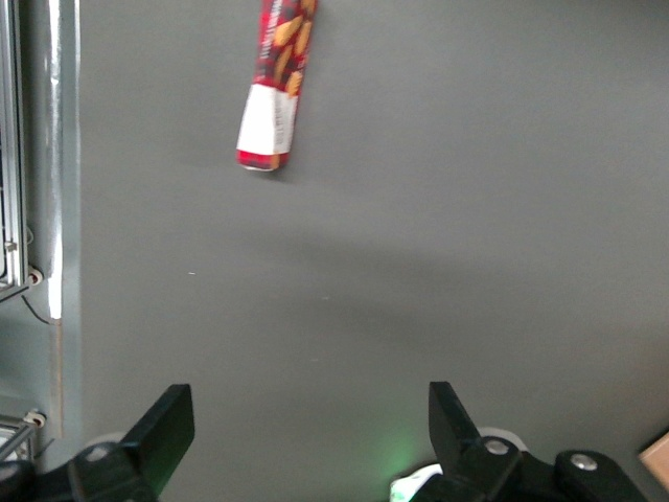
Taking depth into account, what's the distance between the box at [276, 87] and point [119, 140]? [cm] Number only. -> 26.6
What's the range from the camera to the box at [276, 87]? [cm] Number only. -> 46.2
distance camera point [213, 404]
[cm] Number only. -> 70.8
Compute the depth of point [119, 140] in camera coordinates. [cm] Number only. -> 57.3
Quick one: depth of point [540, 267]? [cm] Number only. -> 60.5
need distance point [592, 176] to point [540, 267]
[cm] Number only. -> 14.4
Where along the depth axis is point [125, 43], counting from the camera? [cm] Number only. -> 53.3
